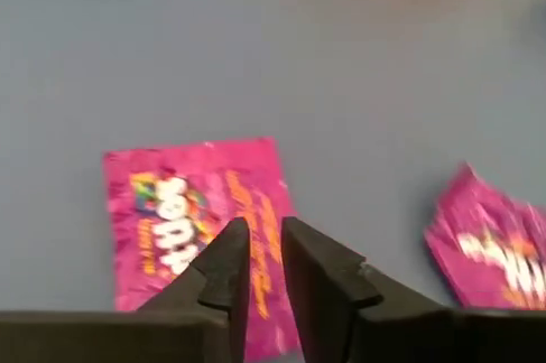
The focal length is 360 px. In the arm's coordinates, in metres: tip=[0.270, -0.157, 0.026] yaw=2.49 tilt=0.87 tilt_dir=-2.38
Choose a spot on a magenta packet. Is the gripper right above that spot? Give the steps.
Magenta packet: at (197, 233)
Where the gripper would land: (238, 267)
Offset right in the picture ≈ -0.016 m
Offset up in the picture ≈ 0.011 m
Picture right, in the arm's axes = (cos(yaw), sin(yaw)) = (cos(2.49), sin(2.49)) = (-0.795, 0.606)
Picture up, in the arm's axes = (-sin(yaw), cos(yaw)) = (-0.606, -0.795)
Move = offset right × picture right + offset up × picture up = -0.016 × (-0.795, 0.606) + 0.011 × (-0.606, -0.795) = (0.006, -0.018) m
Goal = tip + move = (0.270, -0.157) + (0.006, -0.018) = (0.276, -0.175) m
Distance to move = √(0.006² + (-0.018)²) = 0.019 m
Lined up (within 0.02 m)? 0.019 < 0.02, so yes
